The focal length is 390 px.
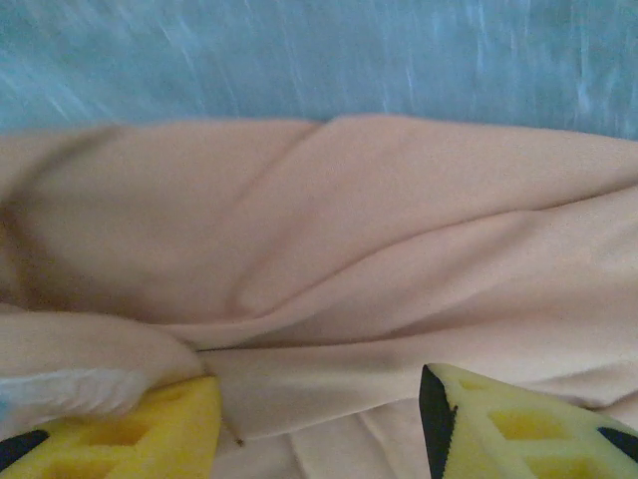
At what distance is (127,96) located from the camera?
9.2cm

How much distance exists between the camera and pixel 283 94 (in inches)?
4.11

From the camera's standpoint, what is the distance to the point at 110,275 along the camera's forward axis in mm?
95

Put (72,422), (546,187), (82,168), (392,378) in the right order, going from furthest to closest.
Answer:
(546,187), (392,378), (82,168), (72,422)

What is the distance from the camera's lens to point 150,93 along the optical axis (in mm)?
94

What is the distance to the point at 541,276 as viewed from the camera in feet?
0.443

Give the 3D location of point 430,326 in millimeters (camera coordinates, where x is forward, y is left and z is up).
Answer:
(122, -36, -27)

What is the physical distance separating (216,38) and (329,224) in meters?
0.056

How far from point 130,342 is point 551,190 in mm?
140

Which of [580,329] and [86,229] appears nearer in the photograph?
[86,229]

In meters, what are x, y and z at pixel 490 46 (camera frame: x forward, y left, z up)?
(0.124, -0.057, 0.062)

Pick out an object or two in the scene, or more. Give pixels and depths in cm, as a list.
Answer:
- blurred table (299, 60): 10.5 cm
- t-shirt (329, 230): 11.2 cm

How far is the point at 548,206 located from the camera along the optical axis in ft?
0.454

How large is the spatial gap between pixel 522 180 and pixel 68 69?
13.6cm

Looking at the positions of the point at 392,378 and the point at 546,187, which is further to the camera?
the point at 546,187

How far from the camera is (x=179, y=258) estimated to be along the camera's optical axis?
9.9 cm

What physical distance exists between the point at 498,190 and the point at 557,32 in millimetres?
58

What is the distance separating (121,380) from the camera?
0.073 meters
